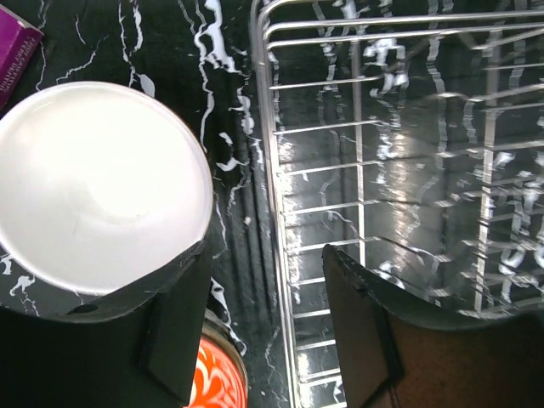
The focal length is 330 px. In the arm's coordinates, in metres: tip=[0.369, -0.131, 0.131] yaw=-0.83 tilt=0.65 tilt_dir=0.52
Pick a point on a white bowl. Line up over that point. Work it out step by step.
White bowl: at (106, 191)
Going straight down, the gripper lands at: (245, 195)
Offset right in the image ≈ -0.082 m
Offset up in the image ≈ 0.018 m
Image right, in the arm's axes = (cos(yaw), sin(yaw)) = (cos(-0.83), sin(-0.83)) = (0.675, -0.738)
Image up, in the arm's axes = (-sin(yaw), cos(yaw)) = (0.738, 0.675)
Move = offset right * image right + offset up * image up = -0.082 * (0.675, -0.738) + 0.018 * (0.738, 0.675) = (-0.042, 0.073) m
Target = tip + move = (0.369, -0.131) + (-0.042, 0.073) = (0.327, -0.058) m
Length of the move = sqrt((-0.042)^2 + 0.073^2) = 0.084 m
Lined up to begin with (within 0.02 m)? 0.084 >= 0.02, so no
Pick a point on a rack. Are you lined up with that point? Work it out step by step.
Rack: at (471, 272)
Going straight down, the gripper lands at: (245, 195)
Offset right in the image ≈ 0.221 m
Offset up in the image ≈ -0.080 m
Image right, in the arm's axes = (cos(yaw), sin(yaw)) = (cos(-0.83), sin(-0.83)) = (0.675, -0.738)
Image up, in the arm's axes = (-sin(yaw), cos(yaw)) = (0.738, 0.675)
Move = offset right * image right + offset up * image up = 0.221 * (0.675, -0.738) + (-0.080) * (0.738, 0.675) = (0.090, -0.217) m
Target = tip + move = (0.369, -0.131) + (0.090, -0.217) = (0.459, -0.348) m
Length of the move = sqrt(0.090^2 + (-0.217)^2) = 0.235 m
Lined up (within 0.02 m)? 0.235 >= 0.02, so no
